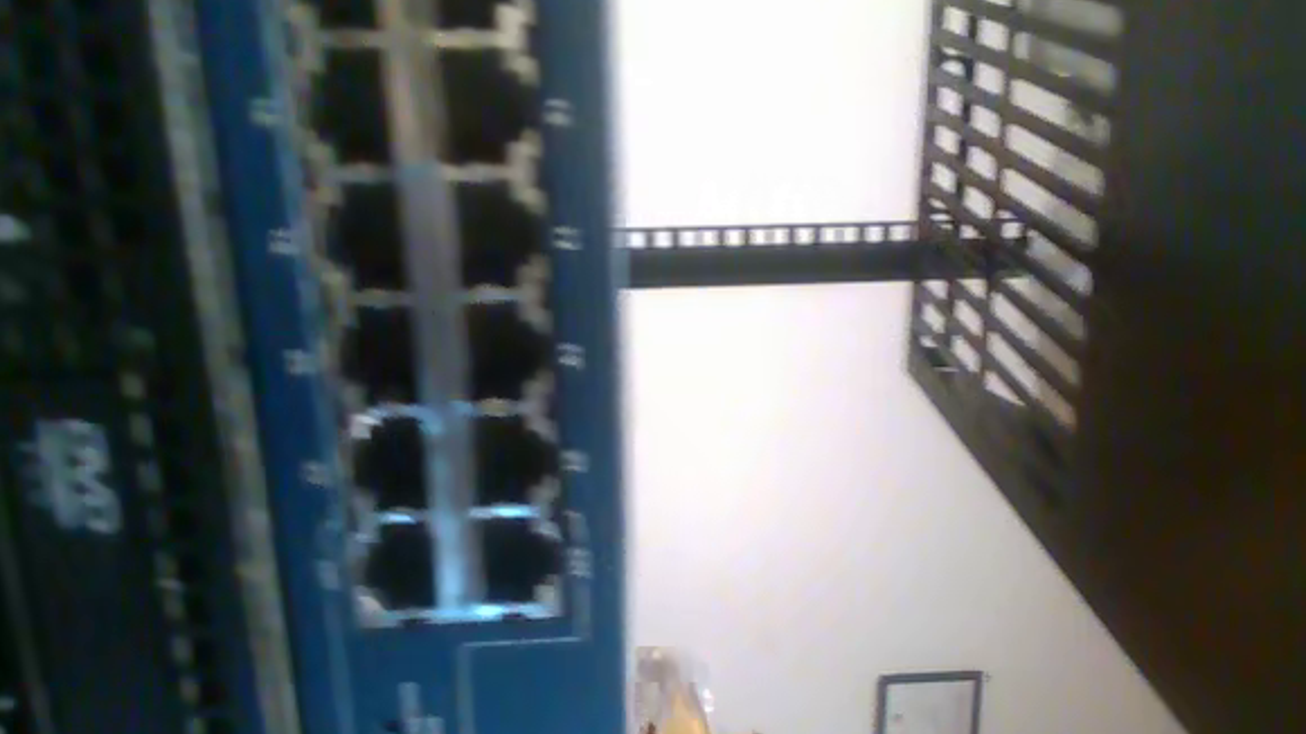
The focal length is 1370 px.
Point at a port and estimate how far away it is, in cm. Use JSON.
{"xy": [510, 354], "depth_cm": 16.5}
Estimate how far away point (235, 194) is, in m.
0.151
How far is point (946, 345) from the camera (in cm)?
56.7
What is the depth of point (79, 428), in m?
0.150
